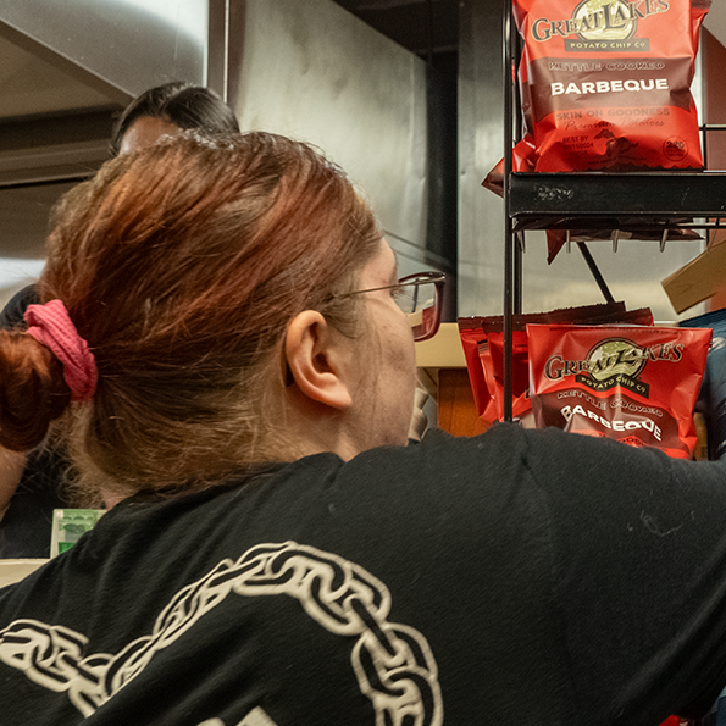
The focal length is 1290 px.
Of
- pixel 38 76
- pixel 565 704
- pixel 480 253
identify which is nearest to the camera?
pixel 565 704

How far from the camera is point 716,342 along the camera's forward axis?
1.18 meters

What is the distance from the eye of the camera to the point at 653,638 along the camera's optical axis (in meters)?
0.75

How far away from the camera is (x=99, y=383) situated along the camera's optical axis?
35.8 inches

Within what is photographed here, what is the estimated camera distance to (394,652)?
72 centimetres

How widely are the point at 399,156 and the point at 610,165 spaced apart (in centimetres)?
245

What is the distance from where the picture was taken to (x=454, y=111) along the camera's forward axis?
12.5 feet

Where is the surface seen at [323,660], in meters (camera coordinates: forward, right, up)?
(0.72, -0.02, -0.17)

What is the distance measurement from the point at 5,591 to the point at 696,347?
640 mm

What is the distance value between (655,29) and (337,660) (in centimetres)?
69

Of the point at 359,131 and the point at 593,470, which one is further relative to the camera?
the point at 359,131

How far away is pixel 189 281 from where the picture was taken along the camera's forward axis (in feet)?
2.84

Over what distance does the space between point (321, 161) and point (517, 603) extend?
15.2 inches

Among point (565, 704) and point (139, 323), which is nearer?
point (565, 704)

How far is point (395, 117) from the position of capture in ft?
11.7

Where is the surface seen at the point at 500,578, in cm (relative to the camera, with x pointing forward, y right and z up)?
(72, 8, -12)

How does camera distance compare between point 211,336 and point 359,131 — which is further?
point 359,131

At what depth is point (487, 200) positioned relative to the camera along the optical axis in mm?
3496

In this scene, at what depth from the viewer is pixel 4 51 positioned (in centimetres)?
267

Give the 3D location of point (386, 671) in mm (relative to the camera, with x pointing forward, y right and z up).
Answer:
(716, 13, -173)

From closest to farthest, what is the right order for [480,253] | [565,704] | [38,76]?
[565,704] → [38,76] → [480,253]

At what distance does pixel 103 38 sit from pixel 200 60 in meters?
0.34

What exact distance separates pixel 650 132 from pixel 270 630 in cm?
62
